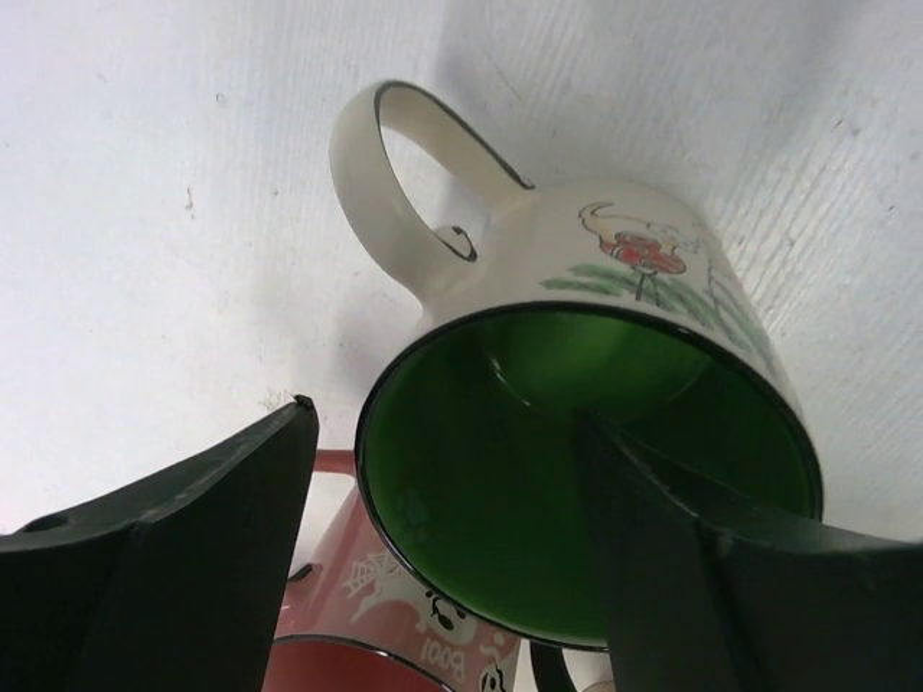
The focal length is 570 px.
In a horizontally flipped copy of this photo, is the handle @ 424,258 to the left or right of the mug @ 597,299? Answer in JSON.
Answer:
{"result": "right"}
Assuming the lens faces south, is the mug @ 597,299 west or east of the handle @ 424,258? Answer in JSON.
Answer:
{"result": "west"}
